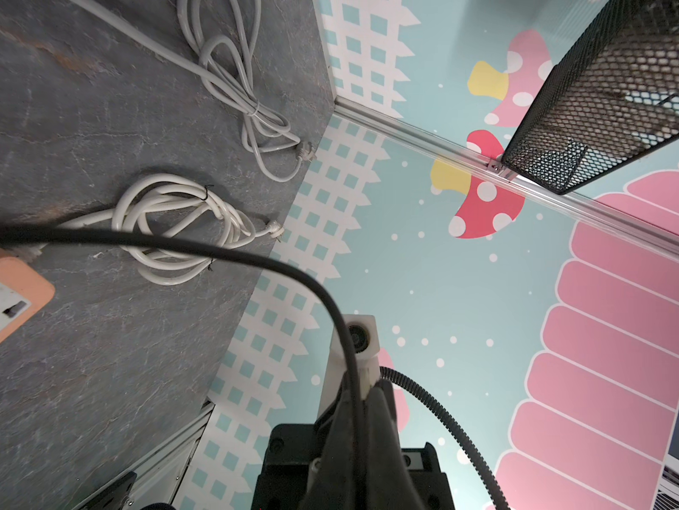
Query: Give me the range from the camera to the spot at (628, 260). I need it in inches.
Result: 23.8 in.
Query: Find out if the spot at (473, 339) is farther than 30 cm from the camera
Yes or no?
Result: Yes.
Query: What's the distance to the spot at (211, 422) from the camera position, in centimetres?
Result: 68.1 cm.
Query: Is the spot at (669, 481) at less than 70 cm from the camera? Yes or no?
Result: No.
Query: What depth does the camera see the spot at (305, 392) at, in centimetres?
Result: 66.1 cm.
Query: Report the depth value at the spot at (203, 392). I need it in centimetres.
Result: 60.5 cm.
